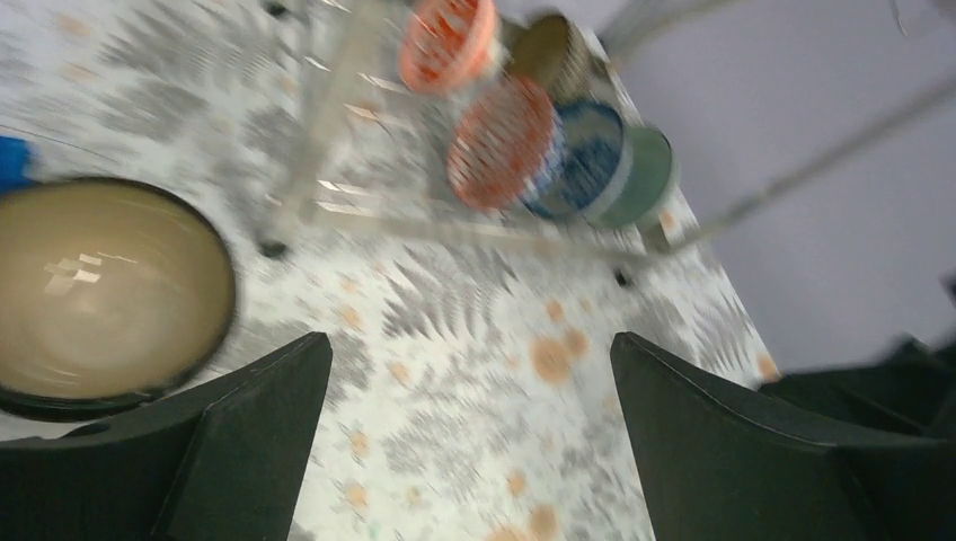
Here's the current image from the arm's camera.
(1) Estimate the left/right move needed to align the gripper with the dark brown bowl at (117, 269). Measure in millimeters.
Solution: Left: 207 mm.
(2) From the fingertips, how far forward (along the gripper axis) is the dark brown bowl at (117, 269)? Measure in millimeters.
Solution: Approx. 99 mm.
